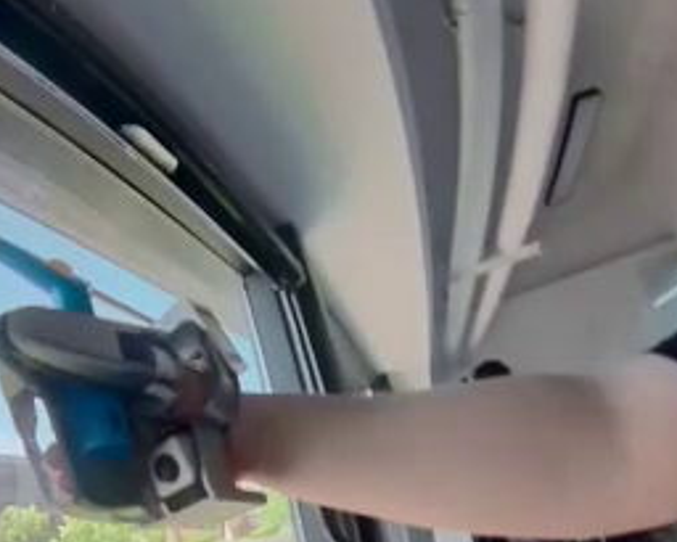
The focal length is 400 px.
Which of the two, the spot at pixel [130, 178] or the spot at pixel [292, 310], is further from the camera?
The spot at pixel [292, 310] is the more distant one.
How far is the spot at pixel [56, 284] from me, looking through this camera? [centimeters]
Depth: 21.1 centimetres.
Guess how far the spot at pixel [360, 194] is from the lens. [centimeters]
Maybe 83.0 centimetres.
